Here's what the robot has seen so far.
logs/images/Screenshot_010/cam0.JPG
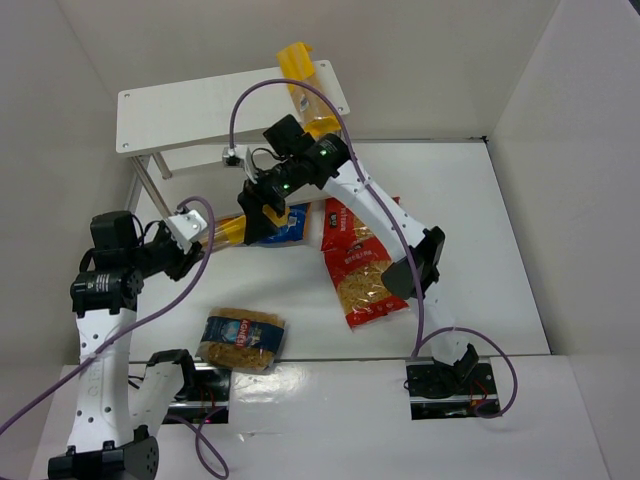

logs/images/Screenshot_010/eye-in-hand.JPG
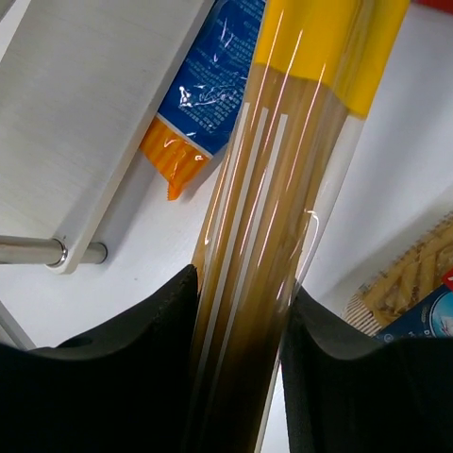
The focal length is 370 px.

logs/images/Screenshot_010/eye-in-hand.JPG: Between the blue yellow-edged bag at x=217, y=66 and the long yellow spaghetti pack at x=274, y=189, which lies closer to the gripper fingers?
Of the blue yellow-edged bag at x=217, y=66 and the long yellow spaghetti pack at x=274, y=189, the one with less distance to the fingertips is the long yellow spaghetti pack.
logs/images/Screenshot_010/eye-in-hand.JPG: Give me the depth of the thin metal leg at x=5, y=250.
Along the camera's viewing axis, the thin metal leg at x=5, y=250 is 30.2 centimetres out.
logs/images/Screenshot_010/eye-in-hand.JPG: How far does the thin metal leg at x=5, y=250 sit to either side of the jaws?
The side-to-side move that centers the gripper on the thin metal leg at x=5, y=250 is 19.6 centimetres left.
